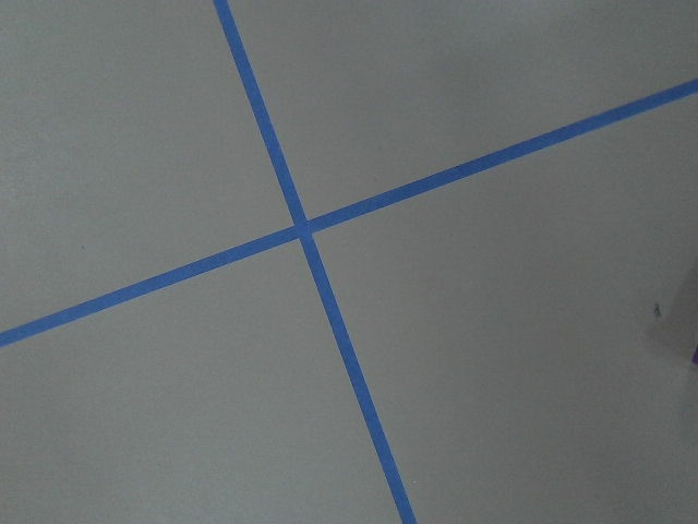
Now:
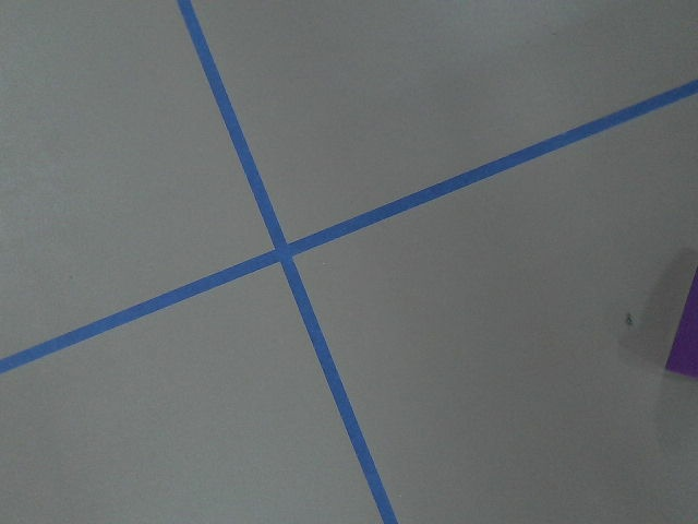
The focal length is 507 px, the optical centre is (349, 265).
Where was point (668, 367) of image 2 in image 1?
[694, 359]
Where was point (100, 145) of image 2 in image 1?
[116, 112]
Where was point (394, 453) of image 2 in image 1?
[410, 439]
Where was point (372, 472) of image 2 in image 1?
[387, 457]
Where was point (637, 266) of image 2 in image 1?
[668, 256]
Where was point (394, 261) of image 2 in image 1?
[417, 242]
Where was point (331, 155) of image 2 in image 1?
[355, 130]
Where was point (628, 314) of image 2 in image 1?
[656, 305]
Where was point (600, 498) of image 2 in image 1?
[619, 491]
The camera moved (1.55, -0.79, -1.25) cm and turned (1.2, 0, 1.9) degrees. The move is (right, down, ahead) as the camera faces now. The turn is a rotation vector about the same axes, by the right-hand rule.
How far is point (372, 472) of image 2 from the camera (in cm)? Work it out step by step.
Match in image 1: (387, 457)
Lens distortion: small
With the camera's turn undone = (387, 457) rotated by (-1.2, 0, -1.9) degrees = (394, 468)
Shift in x = 394 - 372 = 22 px
Pixels from centre = 394 - 349 = 45 px
Depth = (focal length × move right - pixels from centre × move ahead) / shift = (507 × 1.55 - 45 × (-1.25)) / 22 = (785.85 - (-56.25)) / 22 = 842.1 / 22 = 38.3 cm
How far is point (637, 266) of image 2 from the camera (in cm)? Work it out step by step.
Match in image 1: (668, 256)
Lens distortion: small
With the camera's turn undone = (668, 256) rotated by (-1.2, 0, -1.9) degrees = (668, 256)
Shift in x = 668 - 637 = 31 px
Pixels from centre = 668 - 349 = 319 px
Depth = (focal length × move right - pixels from centre × move ahead) / shift = (507 × 1.55 - 319 × (-1.25)) / 31 = (785.85 - (-398.75)) / 31 = 1184.6 / 31 = 38.2 cm
